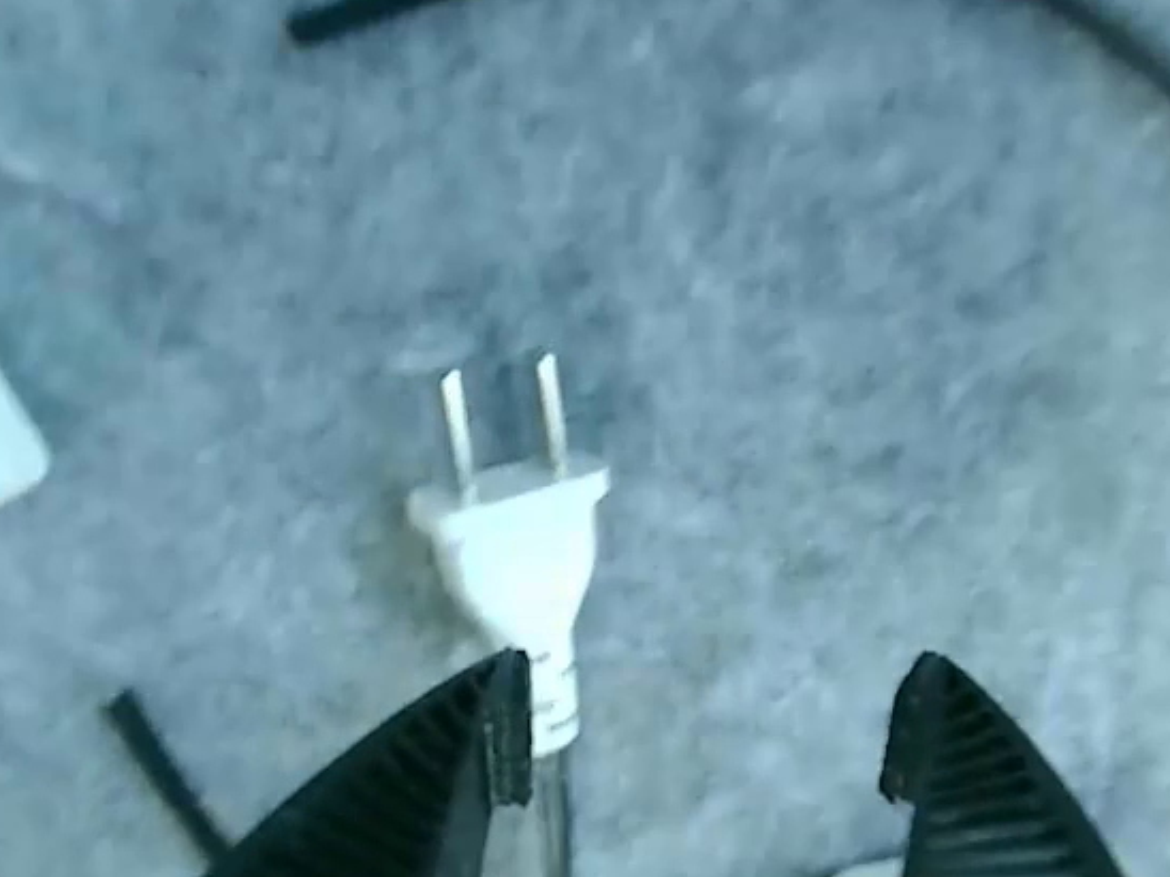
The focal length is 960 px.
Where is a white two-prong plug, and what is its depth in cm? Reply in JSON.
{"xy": [511, 534], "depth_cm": 12.9}
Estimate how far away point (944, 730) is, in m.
0.105
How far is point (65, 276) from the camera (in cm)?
12.2
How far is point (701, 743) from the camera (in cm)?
15.2
